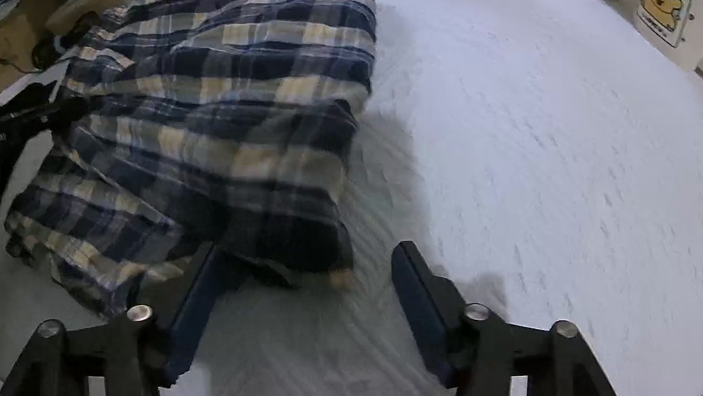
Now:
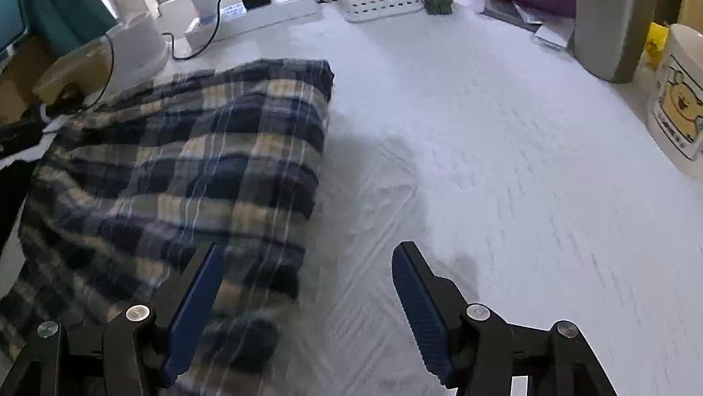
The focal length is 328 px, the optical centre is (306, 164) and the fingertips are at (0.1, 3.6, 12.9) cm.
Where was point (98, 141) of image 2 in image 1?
[146, 17]
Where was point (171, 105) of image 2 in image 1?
out of view
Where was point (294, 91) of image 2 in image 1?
out of view
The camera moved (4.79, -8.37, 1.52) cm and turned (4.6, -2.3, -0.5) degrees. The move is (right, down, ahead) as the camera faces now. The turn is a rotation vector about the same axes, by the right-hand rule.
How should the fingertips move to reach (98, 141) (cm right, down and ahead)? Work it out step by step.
Same point in image 1: (146, 17)
Lens distortion: too large to triangulate
Depth by eye ≈ 21.7 cm
Right of the camera ≈ -16.2 cm
Down from the camera ≈ -1.8 cm
From the fingertips = (right, down, depth) - fingertips = (-16.2, -1.8, 21.7) - (0.1, 3.6, 12.9) = (-16.3, -5.4, 8.8) cm
Between the fingers? no
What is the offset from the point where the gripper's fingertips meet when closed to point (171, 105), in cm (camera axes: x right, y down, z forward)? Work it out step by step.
Same point in image 1: out of view, so can't triangulate
Depth by eye ≈ 21.2 cm
Right of the camera ≈ -9.4 cm
Down from the camera ≈ -4.1 cm
From the fingertips = (right, down, depth) - fingertips = (-9.4, -4.1, 21.2) - (0.1, 3.6, 12.9) = (-9.5, -7.7, 8.3) cm
Between the fingers? no
